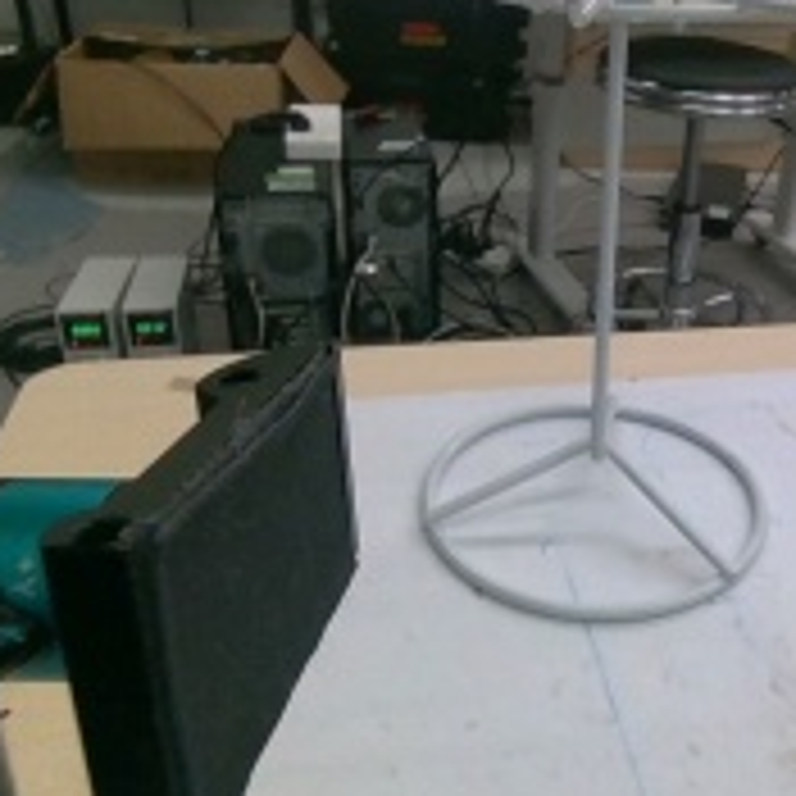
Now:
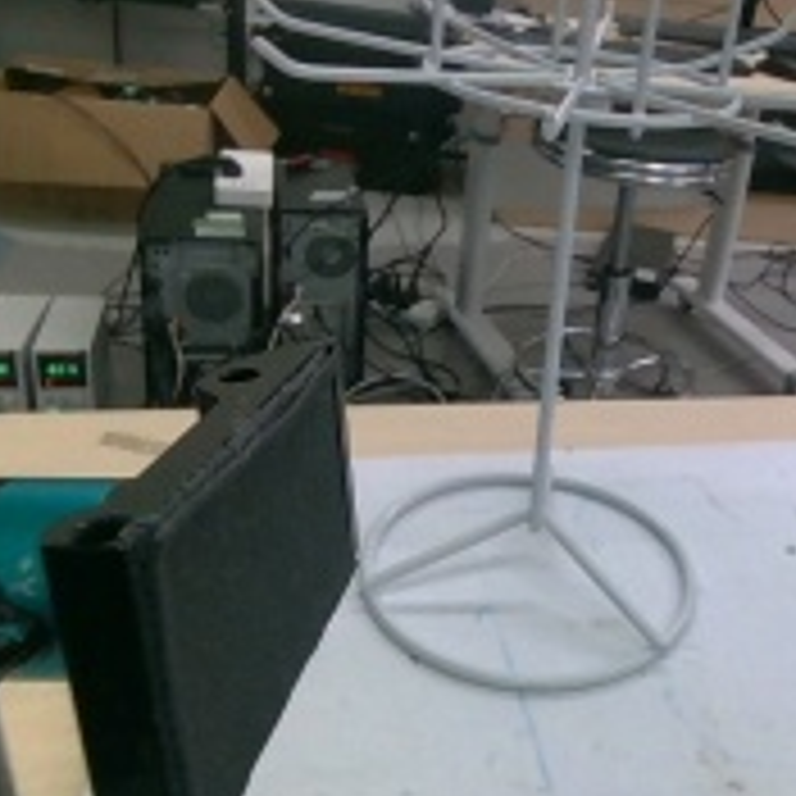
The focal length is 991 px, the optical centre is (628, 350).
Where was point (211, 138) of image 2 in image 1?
[281, 95]
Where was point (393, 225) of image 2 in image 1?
[462, 173]
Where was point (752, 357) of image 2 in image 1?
out of view
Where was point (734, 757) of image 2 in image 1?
out of view
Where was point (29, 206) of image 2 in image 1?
[113, 173]
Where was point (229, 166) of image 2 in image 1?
[298, 120]
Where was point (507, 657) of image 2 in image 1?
[572, 588]
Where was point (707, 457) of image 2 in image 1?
[777, 383]
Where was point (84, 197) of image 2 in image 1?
[164, 161]
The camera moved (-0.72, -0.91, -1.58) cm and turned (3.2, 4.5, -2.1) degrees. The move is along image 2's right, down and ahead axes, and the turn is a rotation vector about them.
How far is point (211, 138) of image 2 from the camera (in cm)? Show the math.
Same point in image 1: (281, 95)
Lens distortion: small
Corrected for the turn = (281, 95) rotated by (-3.2, -4.5, 2.1) degrees = (205, 132)
Parallax in x = 205 − 211 = -6 px, too small to triangulate
Depth ≈ 234.8 cm
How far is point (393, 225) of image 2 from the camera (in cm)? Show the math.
Same point in image 1: (462, 173)
Lens distortion: small
Corrected for the turn = (462, 173) rotated by (-3.2, -4.5, 2.1) degrees = (388, 220)
Parallax in x = 388 − 393 = -5 px, too small to triangulate
Depth ≈ 263.6 cm
